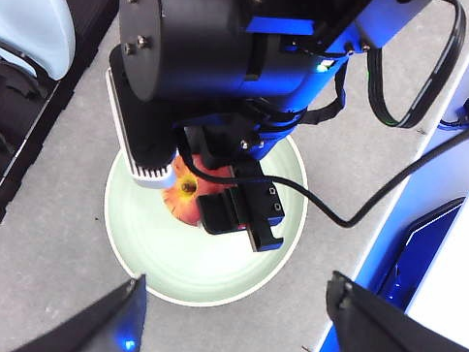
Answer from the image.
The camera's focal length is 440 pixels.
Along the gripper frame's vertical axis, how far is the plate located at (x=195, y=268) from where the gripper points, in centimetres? Go 13.9 cm down.
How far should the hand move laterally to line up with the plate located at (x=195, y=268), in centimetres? It's 4.1 cm left.
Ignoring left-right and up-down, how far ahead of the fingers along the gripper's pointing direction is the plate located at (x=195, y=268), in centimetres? About 25.8 cm along the axis.
